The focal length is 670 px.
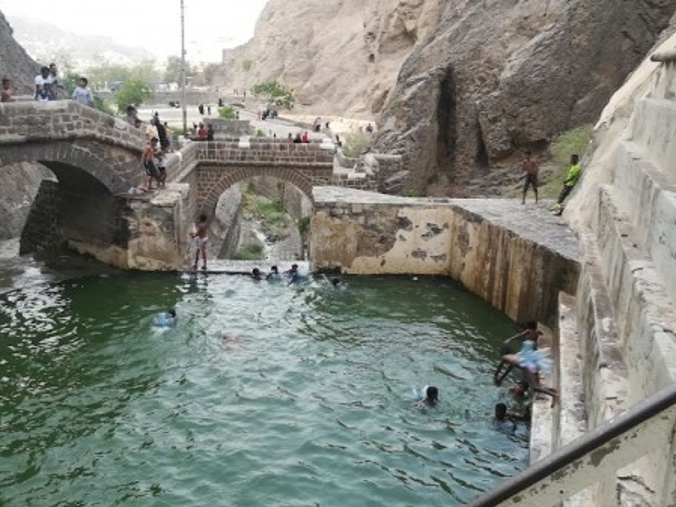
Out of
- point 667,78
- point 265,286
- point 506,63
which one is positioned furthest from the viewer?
point 506,63

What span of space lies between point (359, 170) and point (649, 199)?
701 inches

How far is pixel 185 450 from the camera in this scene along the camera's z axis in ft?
33.6

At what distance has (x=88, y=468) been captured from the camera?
381 inches

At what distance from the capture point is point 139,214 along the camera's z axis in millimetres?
18145

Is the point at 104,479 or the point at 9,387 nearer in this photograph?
the point at 104,479

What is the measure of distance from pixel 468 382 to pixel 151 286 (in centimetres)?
911

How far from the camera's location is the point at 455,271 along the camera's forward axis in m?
18.4

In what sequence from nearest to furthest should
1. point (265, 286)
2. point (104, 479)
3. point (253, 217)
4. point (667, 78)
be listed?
point (104, 479) < point (667, 78) < point (265, 286) < point (253, 217)

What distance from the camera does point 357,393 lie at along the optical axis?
40.1 ft

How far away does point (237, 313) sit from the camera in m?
16.0

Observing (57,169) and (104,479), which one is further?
(57,169)

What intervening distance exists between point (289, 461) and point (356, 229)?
954 centimetres

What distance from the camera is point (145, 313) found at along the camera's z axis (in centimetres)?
1589

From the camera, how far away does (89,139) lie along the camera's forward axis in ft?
56.0

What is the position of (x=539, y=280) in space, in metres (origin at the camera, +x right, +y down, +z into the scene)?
(4.24, 0.57, 14.45)

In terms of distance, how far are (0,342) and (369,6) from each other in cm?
6218

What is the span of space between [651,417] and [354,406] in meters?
9.31

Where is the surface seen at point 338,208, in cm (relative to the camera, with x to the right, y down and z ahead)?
(-1, -125, 1868)

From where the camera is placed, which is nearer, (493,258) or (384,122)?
(493,258)

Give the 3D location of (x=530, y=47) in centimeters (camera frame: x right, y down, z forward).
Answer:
(729, -782, 2600)

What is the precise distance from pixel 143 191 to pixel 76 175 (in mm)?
2062

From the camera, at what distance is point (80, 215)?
19.8 meters
